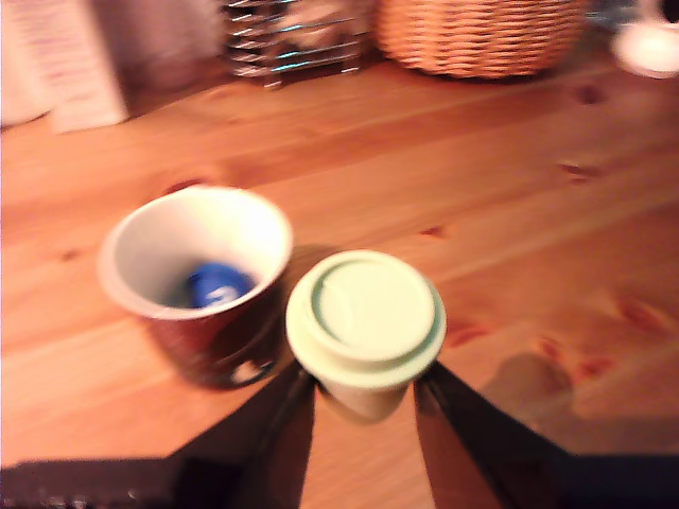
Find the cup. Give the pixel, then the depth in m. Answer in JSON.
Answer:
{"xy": [196, 278], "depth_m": 0.268}

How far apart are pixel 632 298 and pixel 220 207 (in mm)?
263

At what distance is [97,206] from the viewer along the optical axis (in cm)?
35.5

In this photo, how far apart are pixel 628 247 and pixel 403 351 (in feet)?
1.030

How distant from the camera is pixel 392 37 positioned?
48.4 centimetres

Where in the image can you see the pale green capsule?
(365, 320)

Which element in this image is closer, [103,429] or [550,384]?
[103,429]

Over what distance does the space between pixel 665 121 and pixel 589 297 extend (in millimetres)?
262

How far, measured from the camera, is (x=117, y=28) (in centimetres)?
45.0

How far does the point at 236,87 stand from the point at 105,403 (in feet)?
1.092

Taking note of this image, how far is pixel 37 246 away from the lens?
0.326m

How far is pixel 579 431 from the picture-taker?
25.1cm

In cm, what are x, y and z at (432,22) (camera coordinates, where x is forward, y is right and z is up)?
(44.7, 8.7, 21.5)

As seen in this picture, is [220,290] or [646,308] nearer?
[220,290]

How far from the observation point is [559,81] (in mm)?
506

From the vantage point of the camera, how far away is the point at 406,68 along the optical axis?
0.514 m

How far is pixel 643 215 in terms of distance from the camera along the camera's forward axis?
367 mm

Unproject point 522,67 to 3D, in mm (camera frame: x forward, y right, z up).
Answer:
(479, 182, 186)

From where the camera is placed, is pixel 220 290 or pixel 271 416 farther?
pixel 220 290
